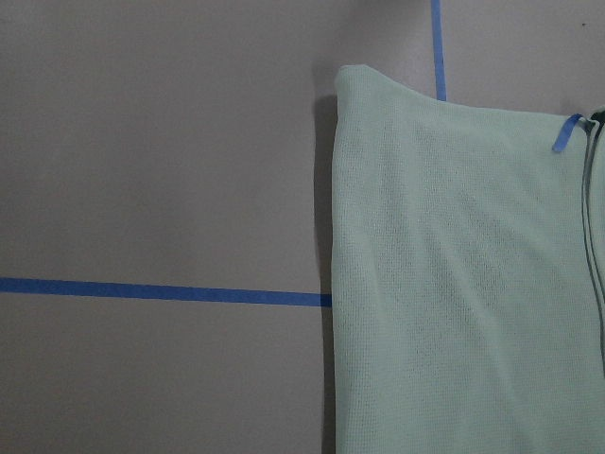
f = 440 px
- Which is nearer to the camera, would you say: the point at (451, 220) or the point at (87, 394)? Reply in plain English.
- I'd say the point at (87, 394).
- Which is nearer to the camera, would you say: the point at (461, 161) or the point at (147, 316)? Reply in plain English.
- I'd say the point at (147, 316).
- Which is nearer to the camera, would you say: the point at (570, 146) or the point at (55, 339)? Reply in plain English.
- I'd say the point at (55, 339).
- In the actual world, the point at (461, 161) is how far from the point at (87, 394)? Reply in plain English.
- 35.6 cm or so.
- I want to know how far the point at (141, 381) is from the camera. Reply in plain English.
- Around 30.3 cm.
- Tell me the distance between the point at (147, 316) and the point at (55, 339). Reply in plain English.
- It's about 6.1 cm.
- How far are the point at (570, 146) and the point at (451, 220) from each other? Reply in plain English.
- It comes to 16.5 cm.
